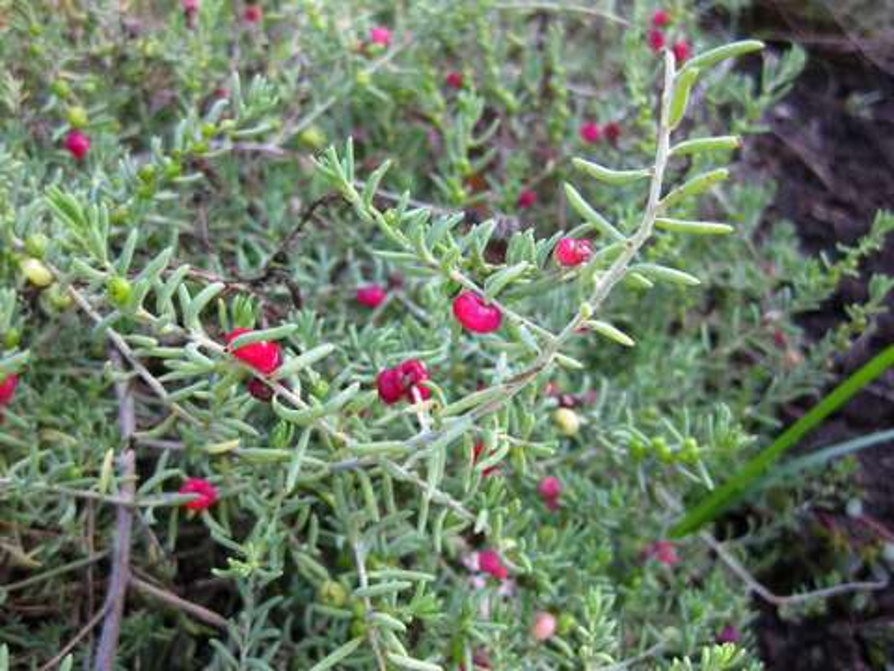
Prompt: Compute the real length of the narrow green leaf at (691, 226). [millimetres]
Response: ~10 mm.

Prompt: Compute the real length of the thin branch at (179, 602). [millimetres]
Response: ~17 mm.

Prompt: If I drew a straight line from the narrow green leaf at (691, 226) to the red fruit at (257, 353), how long would it be? [millimetres]
Response: ~60 mm.

